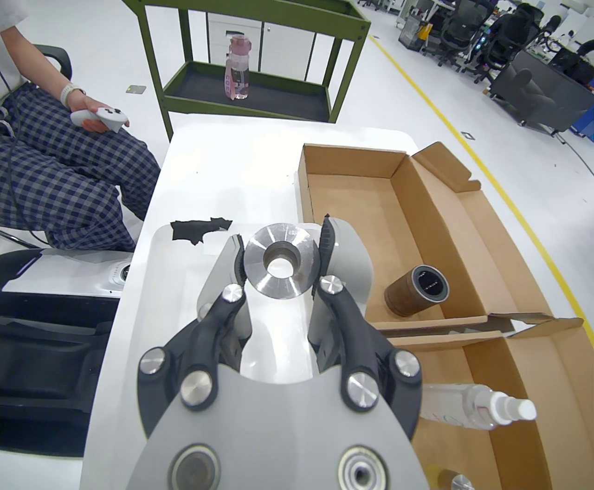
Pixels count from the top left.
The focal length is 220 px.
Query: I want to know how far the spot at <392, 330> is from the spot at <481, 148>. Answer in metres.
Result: Around 2.407 metres
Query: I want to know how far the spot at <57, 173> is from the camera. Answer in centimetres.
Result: Around 44.2 centimetres
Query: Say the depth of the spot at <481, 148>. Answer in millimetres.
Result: Around 1826 millimetres
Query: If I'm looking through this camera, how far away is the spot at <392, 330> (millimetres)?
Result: Around 241 millimetres
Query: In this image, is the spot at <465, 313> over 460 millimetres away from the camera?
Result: No
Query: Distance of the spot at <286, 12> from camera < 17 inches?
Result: No
